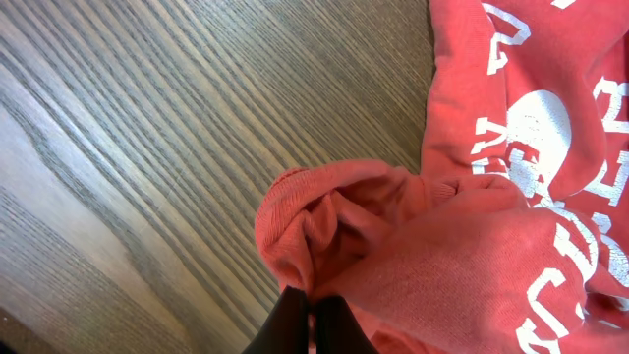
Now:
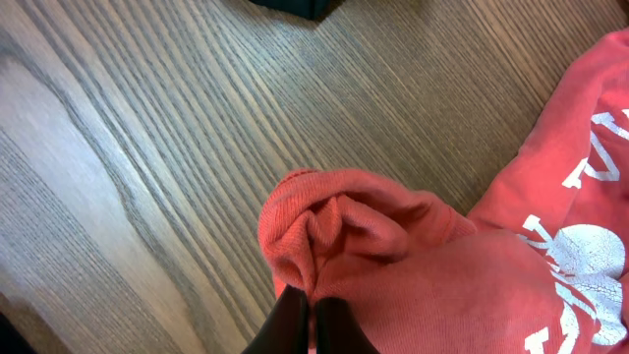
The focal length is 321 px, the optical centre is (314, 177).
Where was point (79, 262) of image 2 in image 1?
out of view
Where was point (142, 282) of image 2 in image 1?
[74, 231]
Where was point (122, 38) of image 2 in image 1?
out of view
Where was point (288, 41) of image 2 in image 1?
out of view
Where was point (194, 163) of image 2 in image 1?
[109, 93]
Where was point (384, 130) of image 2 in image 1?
[317, 35]
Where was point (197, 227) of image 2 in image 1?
[124, 165]
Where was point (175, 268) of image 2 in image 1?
[108, 212]
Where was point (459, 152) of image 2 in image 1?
[400, 54]
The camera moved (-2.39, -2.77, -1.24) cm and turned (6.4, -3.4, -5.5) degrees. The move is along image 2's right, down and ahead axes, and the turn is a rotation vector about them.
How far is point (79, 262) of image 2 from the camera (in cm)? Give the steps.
In image 1: out of view, so can't triangulate
Depth: about 20.5 cm
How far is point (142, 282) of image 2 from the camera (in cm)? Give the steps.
In image 1: (74, 231)
Lens distortion: small
Corrected for the turn = (74, 231) rotated by (-6.4, 3.4, 5.5) degrees = (92, 243)
Disparity in x = 92 - 142 = -50 px
Pixels from centre = 92 - 314 = -222 px
Depth = (focal length * move right - pixels from centre * move ahead) / disparity = (321 * (-2.39) - (-222) * (-1.24)) / (-50) = (-767.19 - 275.28) / (-50) = -1042.47 / (-50) = 20.8 cm
